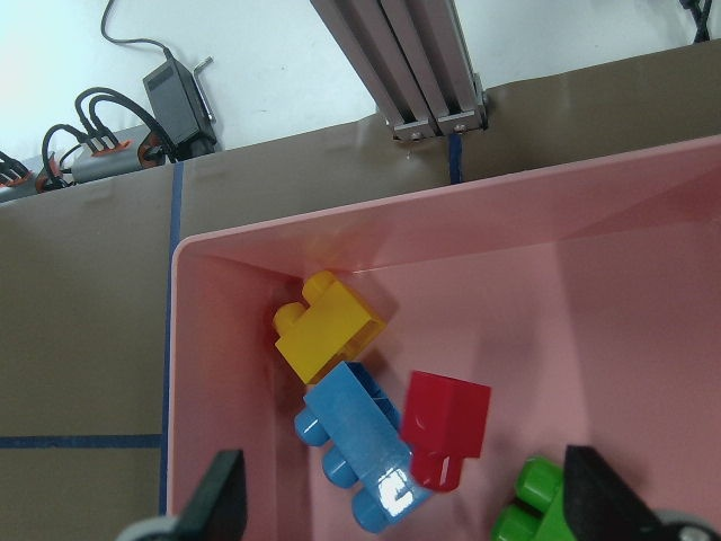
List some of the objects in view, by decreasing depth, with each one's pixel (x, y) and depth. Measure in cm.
1. black power adapter: [171, 90]; 55.9 cm
2. yellow toy block: [337, 324]; 34.7 cm
3. blue toy block: [347, 408]; 33.1 cm
4. pink plastic bin: [587, 294]; 32.6 cm
5. green toy block: [540, 484]; 28.9 cm
6. red toy block: [444, 418]; 24.7 cm

